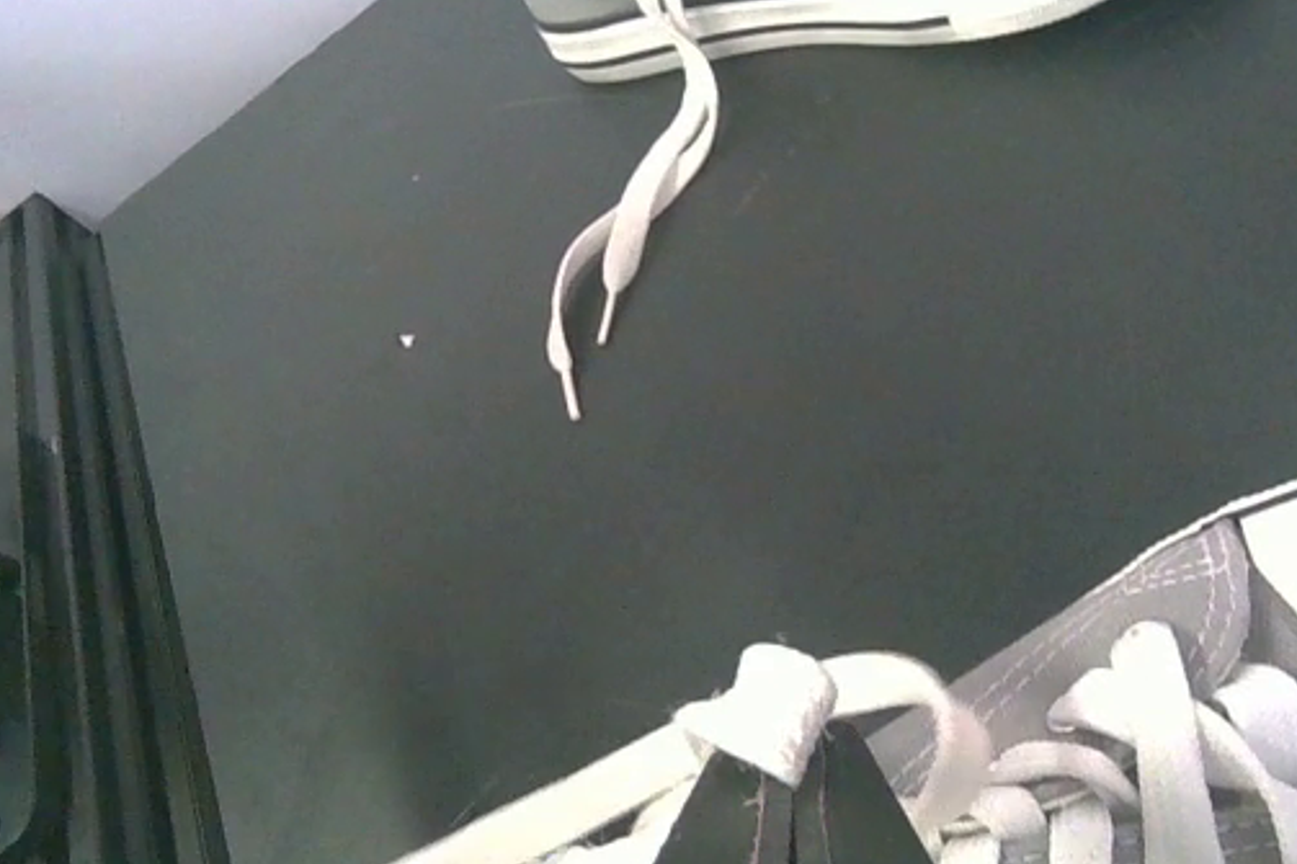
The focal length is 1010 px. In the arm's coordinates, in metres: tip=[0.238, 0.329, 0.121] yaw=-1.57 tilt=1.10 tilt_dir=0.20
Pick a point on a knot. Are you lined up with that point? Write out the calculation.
Knot: pixel (769, 718)
Spot straight below the gripper: (792, 774)
Offset right in the image: about 0.002 m
Offset up in the image: about 0.002 m
Image right, in the arm's axes = (cos(yaw), sin(yaw)) = (cos(-1.57), sin(-1.57)) = (0.001, -1.000)
Image up, in the arm's axes = (-sin(yaw), cos(yaw)) = (1.000, 0.001)
Move = offset right * image right + offset up * image up = 0.002 * (0.001, -1.000) + 0.002 * (1.000, 0.001) = (0.002, -0.002) m
Target = tip + move = (0.238, 0.329) + (0.002, -0.002) = (0.240, 0.327) m
Length of the move = sqrt(0.002^2 + (-0.002)^2) = 0.003 m
Lined up (within 0.02 m)? 0.003 < 0.02, so yes
